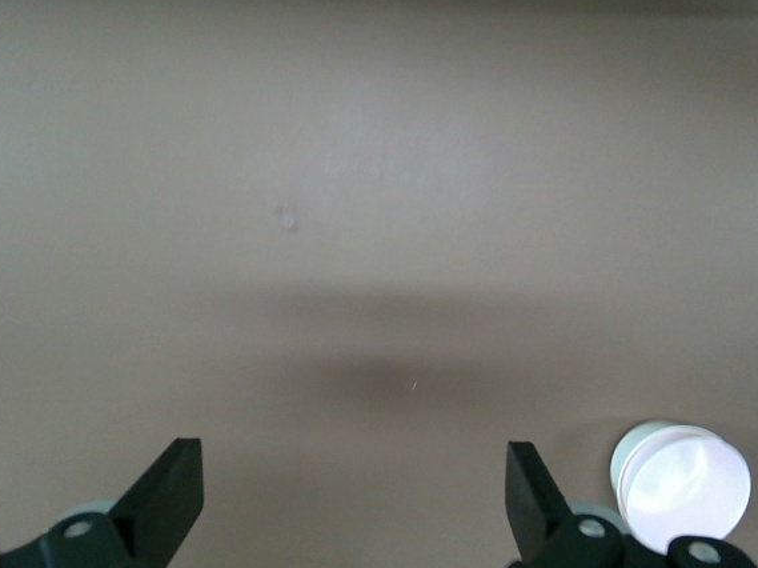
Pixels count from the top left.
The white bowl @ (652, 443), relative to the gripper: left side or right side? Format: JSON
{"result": "right"}

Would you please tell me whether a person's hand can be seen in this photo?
No, there is no hand in view.

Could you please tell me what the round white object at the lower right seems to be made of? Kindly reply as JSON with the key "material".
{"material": "plastic"}

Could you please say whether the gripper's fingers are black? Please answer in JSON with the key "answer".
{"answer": "yes"}

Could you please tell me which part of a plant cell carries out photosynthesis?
The chloroplast

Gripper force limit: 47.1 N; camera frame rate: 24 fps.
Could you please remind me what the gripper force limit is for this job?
47.1 N

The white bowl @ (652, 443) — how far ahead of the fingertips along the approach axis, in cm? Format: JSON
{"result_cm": 31.8}

